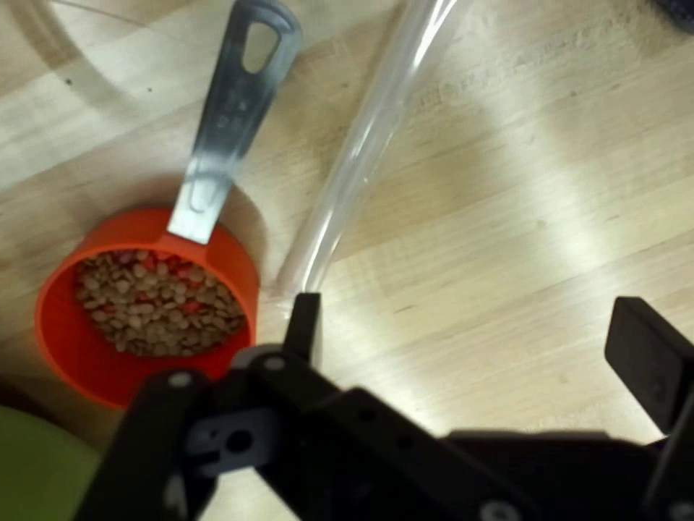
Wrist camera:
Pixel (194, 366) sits 22 centimeters from the camera.
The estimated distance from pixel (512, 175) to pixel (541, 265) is 5 centimeters.
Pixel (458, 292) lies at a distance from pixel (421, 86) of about 9 centimeters.
